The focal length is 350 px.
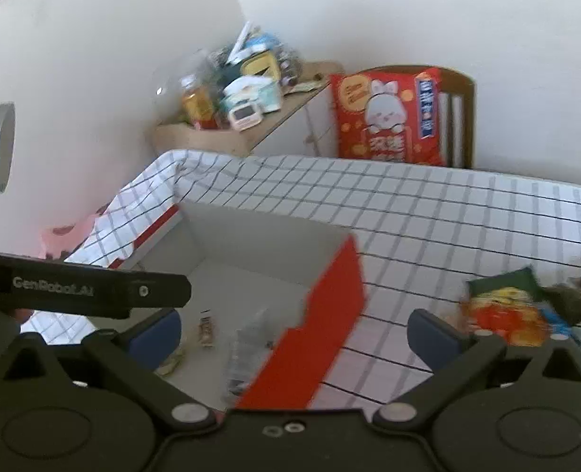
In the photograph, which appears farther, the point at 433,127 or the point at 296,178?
the point at 433,127

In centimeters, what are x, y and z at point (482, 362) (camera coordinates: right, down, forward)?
(4.5, 3.0, 7.0)

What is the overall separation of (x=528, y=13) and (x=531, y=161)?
0.508 m

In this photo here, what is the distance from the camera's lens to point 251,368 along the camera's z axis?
0.344 metres

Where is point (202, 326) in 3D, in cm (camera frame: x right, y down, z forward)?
(-11.1, 11.4, 42.6)

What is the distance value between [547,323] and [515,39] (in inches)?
37.38

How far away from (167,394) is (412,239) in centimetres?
43.8

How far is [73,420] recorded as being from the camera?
1.89 inches

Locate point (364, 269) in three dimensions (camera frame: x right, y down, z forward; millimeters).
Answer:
(94, 42, 439)

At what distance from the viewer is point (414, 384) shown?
11.94 inches

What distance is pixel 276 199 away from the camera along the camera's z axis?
619 mm

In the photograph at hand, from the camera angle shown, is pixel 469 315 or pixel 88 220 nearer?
pixel 469 315

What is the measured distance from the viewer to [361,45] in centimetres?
104.5

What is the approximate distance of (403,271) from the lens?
418 mm

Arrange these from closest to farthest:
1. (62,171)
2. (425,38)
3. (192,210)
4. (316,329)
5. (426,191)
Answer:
(316,329) → (192,210) → (426,191) → (62,171) → (425,38)

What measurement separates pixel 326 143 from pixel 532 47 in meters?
0.746

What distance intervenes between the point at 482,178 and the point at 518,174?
0.726 meters

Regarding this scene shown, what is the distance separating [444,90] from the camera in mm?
953

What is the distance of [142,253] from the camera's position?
0.442m

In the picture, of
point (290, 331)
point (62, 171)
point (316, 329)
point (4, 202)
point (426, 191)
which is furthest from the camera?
point (62, 171)

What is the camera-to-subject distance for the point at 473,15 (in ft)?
2.596

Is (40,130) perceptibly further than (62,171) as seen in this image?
No

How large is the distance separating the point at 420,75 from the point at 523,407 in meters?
1.106
